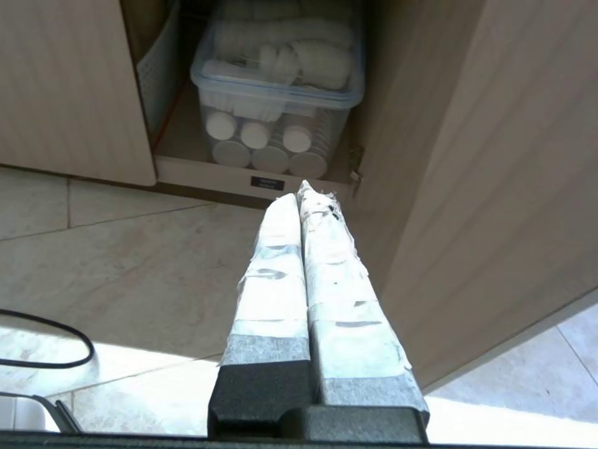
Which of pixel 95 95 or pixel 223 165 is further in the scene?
pixel 223 165

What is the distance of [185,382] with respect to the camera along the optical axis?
675 millimetres

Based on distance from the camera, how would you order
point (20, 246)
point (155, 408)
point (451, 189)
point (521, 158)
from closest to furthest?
point (521, 158) → point (451, 189) → point (155, 408) → point (20, 246)

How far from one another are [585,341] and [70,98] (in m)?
1.101

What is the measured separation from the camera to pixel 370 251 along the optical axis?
673 mm

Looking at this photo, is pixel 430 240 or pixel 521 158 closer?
pixel 521 158

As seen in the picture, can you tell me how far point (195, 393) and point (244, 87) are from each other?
0.530 meters

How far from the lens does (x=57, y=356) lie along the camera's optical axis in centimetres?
66.3

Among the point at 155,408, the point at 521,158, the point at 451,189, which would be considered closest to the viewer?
the point at 521,158

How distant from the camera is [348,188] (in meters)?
0.832

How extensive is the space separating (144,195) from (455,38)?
0.707 meters

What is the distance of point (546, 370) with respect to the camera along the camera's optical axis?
79.8cm

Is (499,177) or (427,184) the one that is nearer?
(499,177)

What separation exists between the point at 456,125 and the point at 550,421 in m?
0.619

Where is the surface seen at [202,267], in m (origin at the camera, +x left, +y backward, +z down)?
(0.201, -0.811, 0.090)

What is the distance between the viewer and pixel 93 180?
898 mm

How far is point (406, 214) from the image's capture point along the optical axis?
0.536m

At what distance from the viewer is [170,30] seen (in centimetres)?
83.6

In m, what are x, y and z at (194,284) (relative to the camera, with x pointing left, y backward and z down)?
(0.212, -0.787, 0.120)

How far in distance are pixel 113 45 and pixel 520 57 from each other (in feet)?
1.768

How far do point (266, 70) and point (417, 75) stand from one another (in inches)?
12.53

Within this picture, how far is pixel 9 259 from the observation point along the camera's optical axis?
0.750 meters

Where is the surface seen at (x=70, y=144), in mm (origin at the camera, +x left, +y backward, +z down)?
(457, -761, -160)
